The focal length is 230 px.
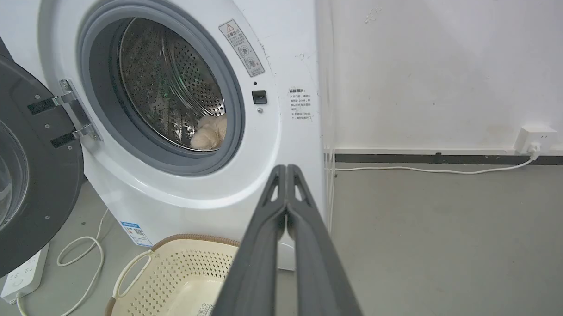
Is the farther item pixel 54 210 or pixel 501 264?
pixel 501 264

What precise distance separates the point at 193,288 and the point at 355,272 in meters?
0.43

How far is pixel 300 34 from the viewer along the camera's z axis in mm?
281

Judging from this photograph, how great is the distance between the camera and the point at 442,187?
78.7cm

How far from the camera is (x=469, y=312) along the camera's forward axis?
1.543ft

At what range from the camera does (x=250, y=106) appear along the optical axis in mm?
375

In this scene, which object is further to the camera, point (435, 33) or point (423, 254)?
point (435, 33)

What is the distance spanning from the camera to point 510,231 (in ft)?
2.00

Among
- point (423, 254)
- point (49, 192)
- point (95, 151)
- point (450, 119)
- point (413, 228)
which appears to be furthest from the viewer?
point (450, 119)

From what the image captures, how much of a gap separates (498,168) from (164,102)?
1.15 meters

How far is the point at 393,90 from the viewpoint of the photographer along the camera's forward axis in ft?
2.60

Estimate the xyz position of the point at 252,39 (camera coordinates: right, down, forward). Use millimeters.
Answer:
(-41, -166, 313)

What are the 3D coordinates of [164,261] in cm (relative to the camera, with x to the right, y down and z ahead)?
(-29.6, 26.3, 56.7)

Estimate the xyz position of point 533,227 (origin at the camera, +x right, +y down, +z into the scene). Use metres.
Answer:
(0.713, 0.198, 0.604)

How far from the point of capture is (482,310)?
0.47m

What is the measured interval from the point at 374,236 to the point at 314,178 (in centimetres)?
40.3

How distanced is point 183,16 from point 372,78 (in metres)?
0.66

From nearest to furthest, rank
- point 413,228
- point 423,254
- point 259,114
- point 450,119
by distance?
1. point 259,114
2. point 423,254
3. point 413,228
4. point 450,119

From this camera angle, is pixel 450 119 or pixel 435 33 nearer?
pixel 435 33

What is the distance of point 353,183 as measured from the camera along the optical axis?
0.88 meters

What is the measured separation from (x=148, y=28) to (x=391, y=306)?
2.693ft

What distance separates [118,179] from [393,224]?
0.77m

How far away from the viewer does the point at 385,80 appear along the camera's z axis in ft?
2.57
